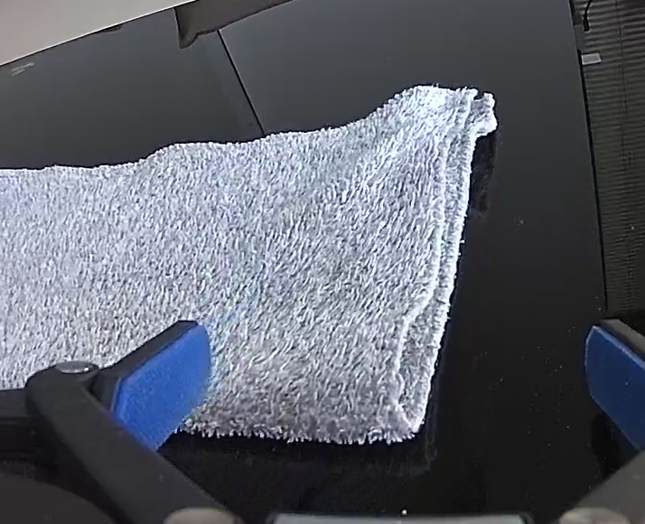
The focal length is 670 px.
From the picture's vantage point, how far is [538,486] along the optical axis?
0.153m

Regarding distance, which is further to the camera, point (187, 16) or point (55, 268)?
point (187, 16)

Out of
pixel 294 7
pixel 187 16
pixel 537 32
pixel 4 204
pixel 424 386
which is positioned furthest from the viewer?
pixel 187 16

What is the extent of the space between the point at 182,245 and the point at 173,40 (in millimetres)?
262

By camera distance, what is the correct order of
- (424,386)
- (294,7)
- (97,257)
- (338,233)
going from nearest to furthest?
(424,386), (338,233), (97,257), (294,7)

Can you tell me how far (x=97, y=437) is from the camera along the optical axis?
7.9 cm

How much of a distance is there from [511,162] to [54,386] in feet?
0.641

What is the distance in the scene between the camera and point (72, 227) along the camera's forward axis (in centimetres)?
30.0

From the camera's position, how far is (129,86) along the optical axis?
433 mm

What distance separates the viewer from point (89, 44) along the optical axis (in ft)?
1.775

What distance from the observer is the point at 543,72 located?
0.916 feet

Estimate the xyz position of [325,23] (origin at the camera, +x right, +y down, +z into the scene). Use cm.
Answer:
(0.0, -14.5, 39.5)

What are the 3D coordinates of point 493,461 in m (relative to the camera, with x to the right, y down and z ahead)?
(0.042, 0.052, 0.163)

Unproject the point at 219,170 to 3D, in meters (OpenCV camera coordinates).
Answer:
(-0.046, -0.040, 0.295)

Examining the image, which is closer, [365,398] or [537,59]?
[365,398]

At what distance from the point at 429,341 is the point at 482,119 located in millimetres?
106

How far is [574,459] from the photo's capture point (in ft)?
0.507

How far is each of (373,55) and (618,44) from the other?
0.129 m

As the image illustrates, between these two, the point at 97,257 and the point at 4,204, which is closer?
the point at 97,257

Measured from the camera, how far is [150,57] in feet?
1.506

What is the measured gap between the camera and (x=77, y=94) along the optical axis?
1.506 ft

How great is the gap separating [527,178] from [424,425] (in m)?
0.104

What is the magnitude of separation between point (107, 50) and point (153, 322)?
35.5cm
